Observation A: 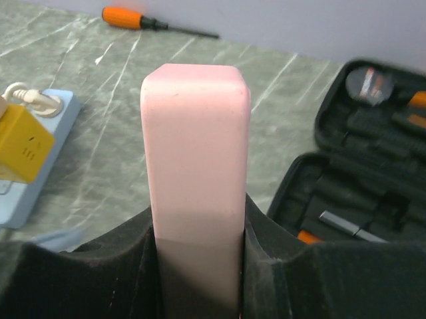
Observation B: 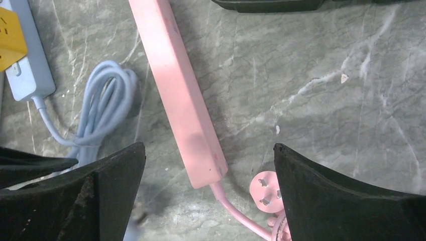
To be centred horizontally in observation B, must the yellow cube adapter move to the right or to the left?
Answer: right
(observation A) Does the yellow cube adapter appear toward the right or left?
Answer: left
